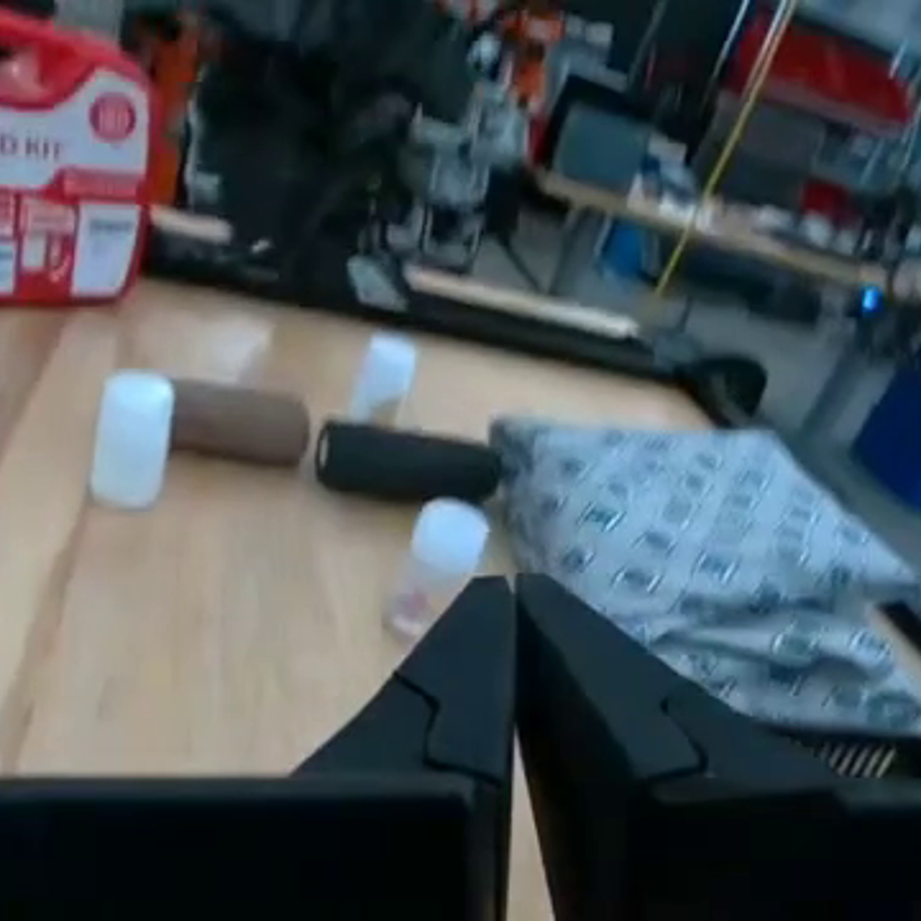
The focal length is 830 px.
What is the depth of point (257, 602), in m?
0.379
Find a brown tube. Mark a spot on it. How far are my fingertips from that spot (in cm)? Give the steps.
Where the fingertips would meet: pixel (505, 607), depth ~ 10.9 cm
Brown tube: pixel (239, 420), depth ~ 46.2 cm
Ahead = object depth - fingertip depth = 46.2 - 10.9 = 35.3 cm
Right of the fingertips ~ -11.4 cm
Down from the fingertips ~ -4.4 cm
Total distance = sqrt(ahead**2 + right**2 + down**2) = sqrt(35.3**2 + (-11.4)**2 + (-4.4)**2) = 37.4 cm
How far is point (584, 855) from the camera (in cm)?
7.3
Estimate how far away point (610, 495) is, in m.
0.433
